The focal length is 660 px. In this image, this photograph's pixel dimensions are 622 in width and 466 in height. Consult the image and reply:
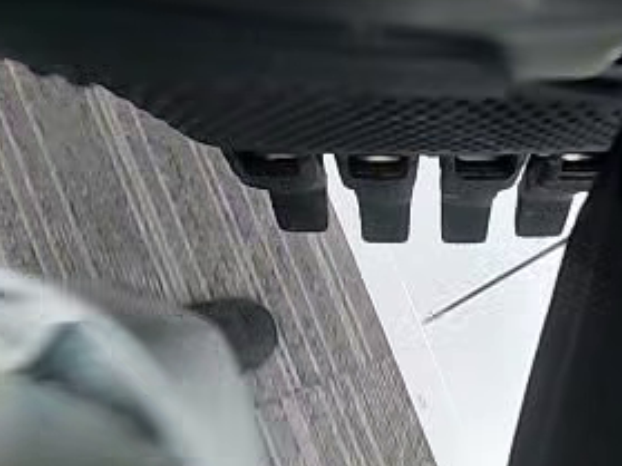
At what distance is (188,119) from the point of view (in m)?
0.079

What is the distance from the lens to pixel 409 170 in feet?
0.339

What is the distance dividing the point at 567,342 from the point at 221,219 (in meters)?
0.605

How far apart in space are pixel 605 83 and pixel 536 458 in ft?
0.115

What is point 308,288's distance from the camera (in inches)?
25.45

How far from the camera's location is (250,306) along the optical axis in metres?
0.633

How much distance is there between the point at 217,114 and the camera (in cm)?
7.6

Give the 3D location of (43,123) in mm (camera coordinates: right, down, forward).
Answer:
(-228, -92, 648)

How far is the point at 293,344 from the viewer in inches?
24.74

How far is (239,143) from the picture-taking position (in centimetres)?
8.7

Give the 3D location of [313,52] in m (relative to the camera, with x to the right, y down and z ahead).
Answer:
(0.000, -0.015, 0.059)

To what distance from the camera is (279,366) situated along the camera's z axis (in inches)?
24.43

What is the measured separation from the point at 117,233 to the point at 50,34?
1.927 ft

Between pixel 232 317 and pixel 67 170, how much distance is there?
0.622 ft

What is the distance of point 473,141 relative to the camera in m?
0.076

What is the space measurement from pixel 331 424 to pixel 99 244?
260 mm

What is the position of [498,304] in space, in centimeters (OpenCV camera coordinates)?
(11.9, 4.5, 41.1)
